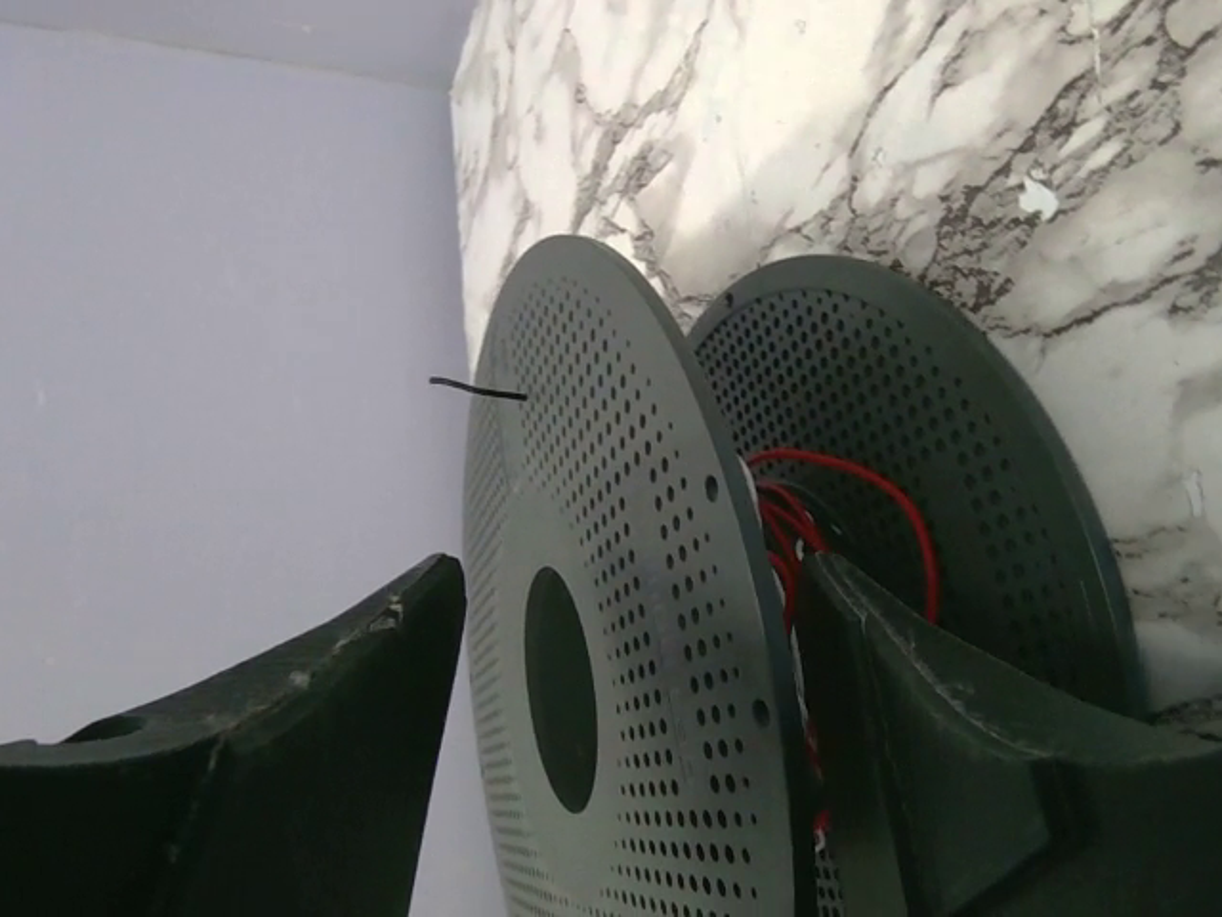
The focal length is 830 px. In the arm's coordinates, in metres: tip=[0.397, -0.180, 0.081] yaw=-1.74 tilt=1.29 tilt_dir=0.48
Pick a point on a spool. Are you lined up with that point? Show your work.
Spool: at (623, 633)
Spot straight below the gripper: (635, 573)
Gap right in the image ≈ 0.006 m
Gap up in the image ≈ -0.009 m
Image right, in the arm's axes = (cos(yaw), sin(yaw)) = (cos(-1.74), sin(-1.74)) = (-0.168, -0.986)
Image up, in the arm's axes = (-sin(yaw), cos(yaw)) = (0.986, -0.168)
Move = gap right · image right + gap up · image up = 0.006 · (-0.168, -0.986) + (-0.009) · (0.986, -0.168) = (-0.010, -0.004) m
Goal = tip + move = (0.397, -0.180) + (-0.010, -0.004) = (0.387, -0.184) m
Length of the move = √((-0.010)² + (-0.004)²) = 0.011 m
Lined up (within 0.02 m)? 0.011 < 0.02, so yes
